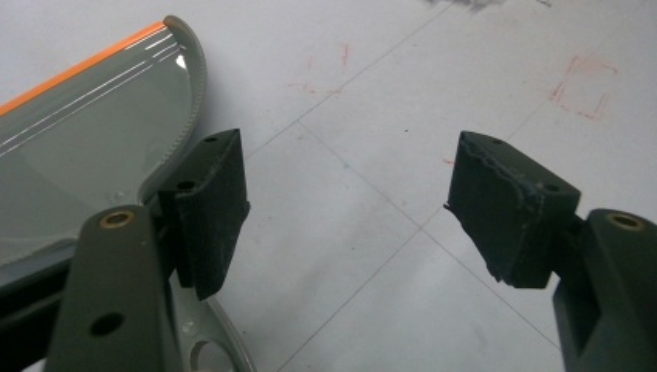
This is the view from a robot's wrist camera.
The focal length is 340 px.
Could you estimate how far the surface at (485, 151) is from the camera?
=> It's 9.3 cm away.
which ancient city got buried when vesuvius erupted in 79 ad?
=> pompeii was buried by the eruption, along with nearby herculaneum.
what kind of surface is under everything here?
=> it's a flat, whitish-grey surface with thin dark lines and some reddish marks drawn on it.
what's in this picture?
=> a robot gripper's two dark, padded fingers are held open over a pale, marked surface, with a grey-green translucent plastic item with an orange edge on the left.
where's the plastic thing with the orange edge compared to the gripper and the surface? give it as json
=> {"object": "plastic thing with orange edge", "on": "pale surface", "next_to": "left gripper finger"}
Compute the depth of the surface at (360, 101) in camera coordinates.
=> Looks like 20.2 cm.
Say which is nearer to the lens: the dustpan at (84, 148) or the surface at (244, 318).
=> The surface at (244, 318) is closer to the camera.
